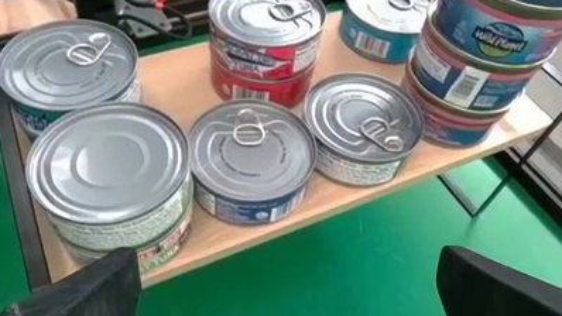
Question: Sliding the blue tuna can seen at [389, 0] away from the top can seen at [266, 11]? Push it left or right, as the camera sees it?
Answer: right

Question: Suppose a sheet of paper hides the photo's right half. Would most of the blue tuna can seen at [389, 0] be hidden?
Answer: yes

